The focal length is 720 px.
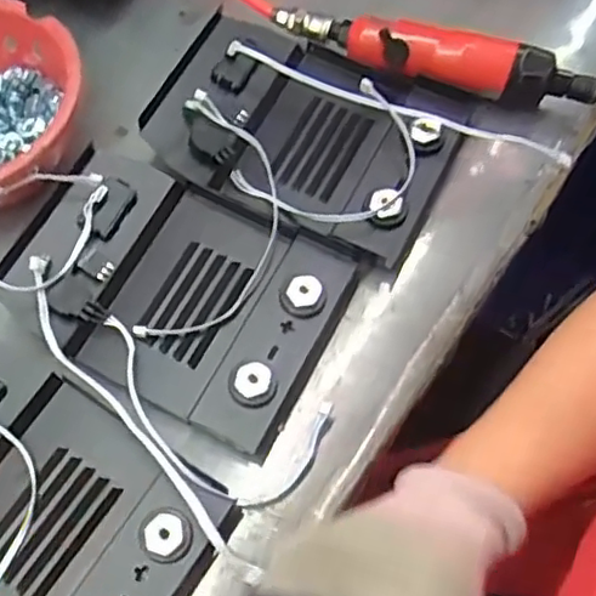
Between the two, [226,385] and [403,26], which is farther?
[403,26]

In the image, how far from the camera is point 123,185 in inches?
19.51

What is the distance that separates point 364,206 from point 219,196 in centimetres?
10.2

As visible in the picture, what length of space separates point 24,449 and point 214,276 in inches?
6.69

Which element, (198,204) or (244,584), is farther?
(198,204)

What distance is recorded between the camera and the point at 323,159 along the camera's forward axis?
565 millimetres

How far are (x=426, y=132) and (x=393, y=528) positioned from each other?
12.44 inches

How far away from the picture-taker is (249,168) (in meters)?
0.519

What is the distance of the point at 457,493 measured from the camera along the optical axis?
0.997 ft

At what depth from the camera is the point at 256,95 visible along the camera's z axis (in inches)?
21.71

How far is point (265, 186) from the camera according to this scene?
1.694ft

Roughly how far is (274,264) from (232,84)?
147 millimetres

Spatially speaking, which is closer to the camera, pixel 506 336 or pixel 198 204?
pixel 198 204

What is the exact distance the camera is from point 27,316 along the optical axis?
1.534 feet

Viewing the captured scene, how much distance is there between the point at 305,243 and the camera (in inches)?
19.43

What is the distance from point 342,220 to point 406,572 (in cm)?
26.3

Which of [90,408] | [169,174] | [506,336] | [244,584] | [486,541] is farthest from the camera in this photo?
[506,336]

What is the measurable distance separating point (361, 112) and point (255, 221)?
11.8cm

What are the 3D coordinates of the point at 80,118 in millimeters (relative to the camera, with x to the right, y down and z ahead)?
(-166, -137, 537)

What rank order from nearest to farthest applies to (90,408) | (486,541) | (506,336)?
(486,541), (90,408), (506,336)

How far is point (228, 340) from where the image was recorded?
0.474 meters

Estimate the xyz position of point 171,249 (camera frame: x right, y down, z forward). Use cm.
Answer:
(-8.9, -3.4, 49.9)

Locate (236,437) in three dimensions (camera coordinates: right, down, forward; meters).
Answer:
(-0.039, 0.086, 0.440)
